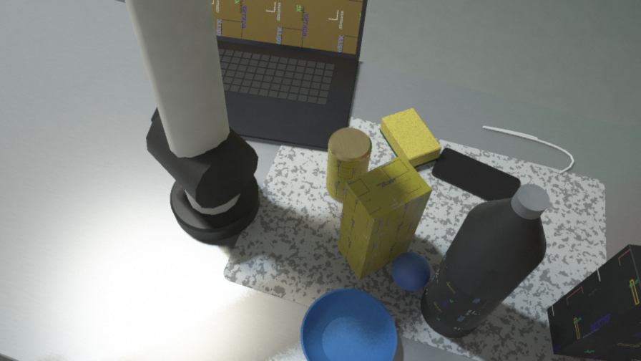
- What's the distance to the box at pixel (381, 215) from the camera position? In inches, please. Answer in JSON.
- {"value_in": 22.7}
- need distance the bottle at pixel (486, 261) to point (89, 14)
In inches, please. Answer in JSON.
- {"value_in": 39.0}
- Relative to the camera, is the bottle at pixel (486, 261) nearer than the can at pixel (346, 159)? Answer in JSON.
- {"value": true}
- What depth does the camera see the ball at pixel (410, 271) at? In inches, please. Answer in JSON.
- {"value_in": 26.8}
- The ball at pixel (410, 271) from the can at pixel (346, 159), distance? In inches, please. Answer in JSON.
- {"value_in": 7.3}
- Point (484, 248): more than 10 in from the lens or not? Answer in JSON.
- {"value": true}
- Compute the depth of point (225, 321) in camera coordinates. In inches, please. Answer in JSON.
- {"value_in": 27.1}
